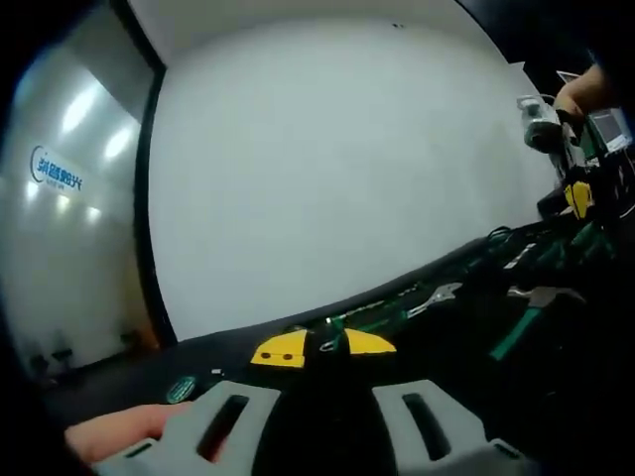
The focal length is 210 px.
Can you tell me whether the spot at [252, 244] or the spot at [285, 74] is closer to the camera?
Answer:
The spot at [252, 244] is nearer.
Can you tell me whether the spot at [182, 94] or the spot at [144, 218] is closer to the camera?
Answer:
The spot at [144, 218] is nearer.
Can you tell me whether the spot at [223, 315] or the spot at [365, 171] is closer to the camera?
Answer:
The spot at [223, 315] is nearer.
Less than 200 centimeters between the lens and the spot at [263, 213]? Answer yes or no.
Answer:
yes
Calculate the distance from the spot at [252, 244] to the spot at [263, 213].
Answer:
About 10.4 centimeters apart.
Estimate, in the real 3D scene, the distance from the spot at [365, 171] to the spot at [285, 74].
Answer:
Estimated: 60.9 centimeters.
